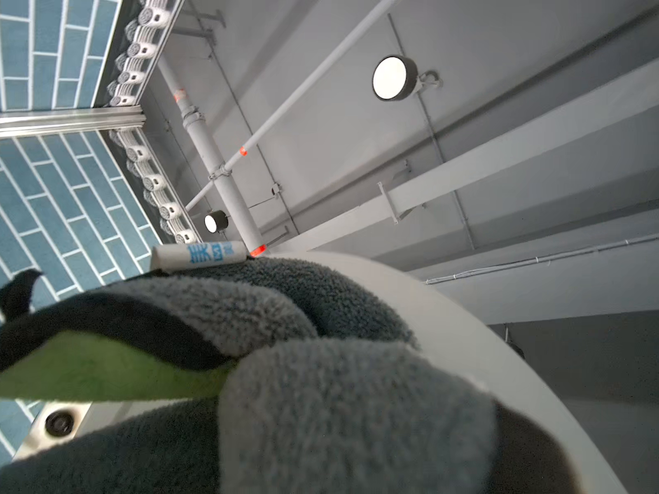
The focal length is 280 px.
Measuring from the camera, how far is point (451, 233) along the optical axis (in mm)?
2047

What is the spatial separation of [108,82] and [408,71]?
1.115 meters

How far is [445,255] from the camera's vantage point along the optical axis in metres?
2.124

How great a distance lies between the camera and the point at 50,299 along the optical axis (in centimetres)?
47.9

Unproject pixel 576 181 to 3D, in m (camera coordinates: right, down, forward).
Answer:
(1.292, -0.318, 1.675)

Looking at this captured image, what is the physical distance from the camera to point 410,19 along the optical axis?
173.6 cm

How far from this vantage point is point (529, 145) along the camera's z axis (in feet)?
4.722

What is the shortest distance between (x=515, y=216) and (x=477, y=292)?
18.87 inches

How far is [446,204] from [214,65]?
213.9 cm

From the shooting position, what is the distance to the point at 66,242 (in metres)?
0.523

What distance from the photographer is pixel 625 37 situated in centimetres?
144.9

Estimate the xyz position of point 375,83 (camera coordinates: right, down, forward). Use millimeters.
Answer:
(195, -681, 1322)

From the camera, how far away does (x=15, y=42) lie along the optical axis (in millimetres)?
401

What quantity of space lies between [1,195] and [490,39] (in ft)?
6.791

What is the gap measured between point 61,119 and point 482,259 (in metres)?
2.054

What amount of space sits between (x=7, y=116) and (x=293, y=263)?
0.780 meters

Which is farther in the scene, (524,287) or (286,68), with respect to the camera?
(286,68)

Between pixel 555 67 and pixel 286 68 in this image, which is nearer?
pixel 555 67

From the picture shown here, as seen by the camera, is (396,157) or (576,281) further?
(396,157)

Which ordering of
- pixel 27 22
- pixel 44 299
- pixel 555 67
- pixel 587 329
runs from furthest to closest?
1. pixel 587 329
2. pixel 555 67
3. pixel 44 299
4. pixel 27 22

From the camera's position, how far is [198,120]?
6.444 ft

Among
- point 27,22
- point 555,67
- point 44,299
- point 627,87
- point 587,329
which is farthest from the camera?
point 587,329

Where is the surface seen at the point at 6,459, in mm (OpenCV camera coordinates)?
(-550, 337, 383)
